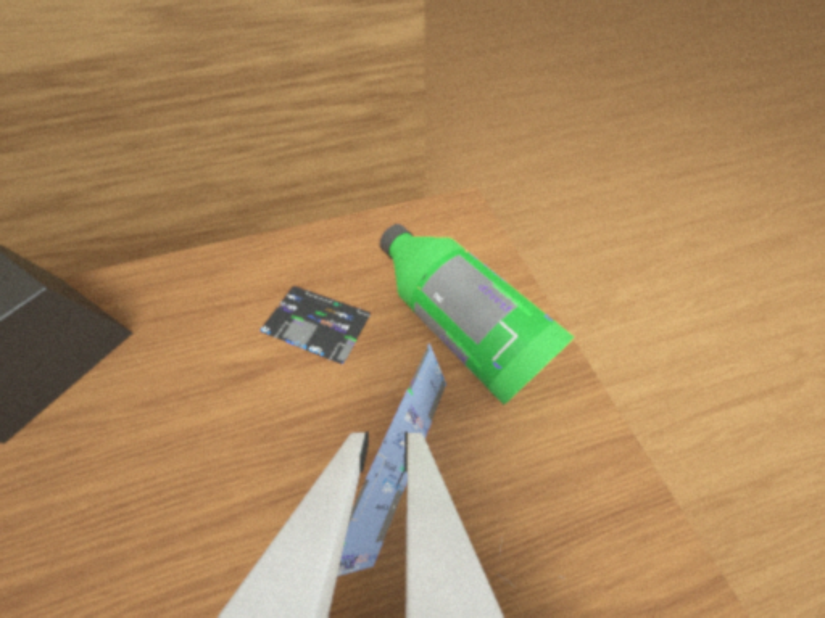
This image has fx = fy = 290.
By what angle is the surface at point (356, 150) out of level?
About 90 degrees.
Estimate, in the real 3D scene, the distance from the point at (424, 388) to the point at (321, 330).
About 4.6 in.
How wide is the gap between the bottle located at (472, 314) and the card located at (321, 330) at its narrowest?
About 1.3 in.
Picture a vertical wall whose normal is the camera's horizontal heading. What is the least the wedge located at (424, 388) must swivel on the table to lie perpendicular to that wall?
About 28 degrees.
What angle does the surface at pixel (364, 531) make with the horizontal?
About 76 degrees.
